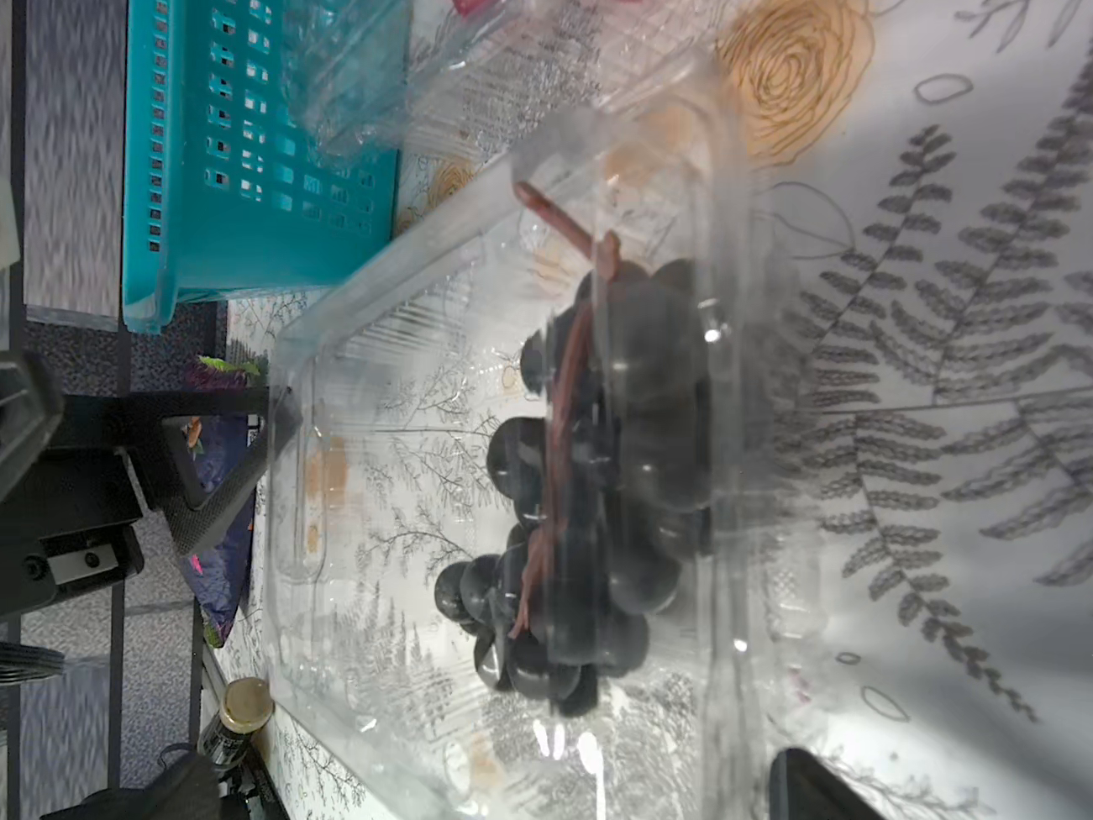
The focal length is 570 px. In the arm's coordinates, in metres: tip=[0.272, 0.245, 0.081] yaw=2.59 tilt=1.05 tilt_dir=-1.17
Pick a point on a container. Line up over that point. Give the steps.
Container: at (251, 213)
Spot straight below the gripper: (731, 700)
Gap right in the image ≈ -0.162 m
Gap up in the image ≈ 0.155 m
Image right, in the arm's axes = (cos(yaw), sin(yaw)) = (cos(2.59), sin(2.59)) = (-0.852, 0.524)
Image up, in the arm's axes = (-sin(yaw), cos(yaw)) = (-0.524, -0.852)
Move = gap right × image right + gap up × image up = -0.162 × (-0.852, 0.524) + 0.155 × (-0.524, -0.852) = (0.057, -0.217) m
Goal = tip + move = (0.272, 0.245) + (0.057, -0.217) = (0.329, 0.028) m
Length of the move = √(0.057² + (-0.217)²) = 0.224 m
Lined up before the move (within 0.02 m)? 0.224 ≥ 0.02, so no
